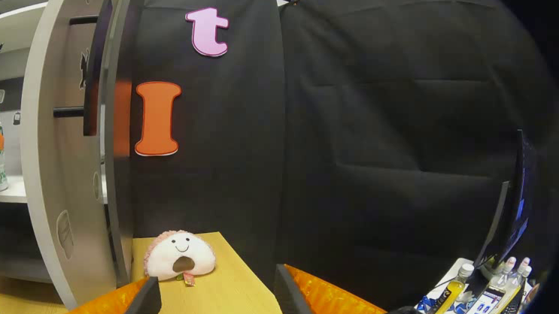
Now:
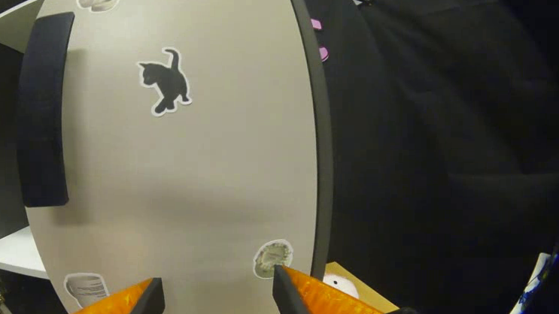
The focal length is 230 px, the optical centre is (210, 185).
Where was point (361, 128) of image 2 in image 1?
[247, 110]
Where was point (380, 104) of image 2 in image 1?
[276, 89]
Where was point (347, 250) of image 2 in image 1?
[231, 221]
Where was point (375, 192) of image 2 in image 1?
[260, 169]
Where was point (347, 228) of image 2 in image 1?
[229, 200]
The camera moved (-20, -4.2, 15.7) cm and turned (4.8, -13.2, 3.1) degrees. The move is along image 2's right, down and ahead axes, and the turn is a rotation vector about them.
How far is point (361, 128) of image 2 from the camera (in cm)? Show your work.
Same point in image 1: (247, 110)
Lens distortion: too large to triangulate
Depth ≈ 59.6 cm
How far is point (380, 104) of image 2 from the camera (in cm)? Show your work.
Same point in image 1: (276, 89)
Lens distortion: too large to triangulate
Depth ≈ 56.8 cm
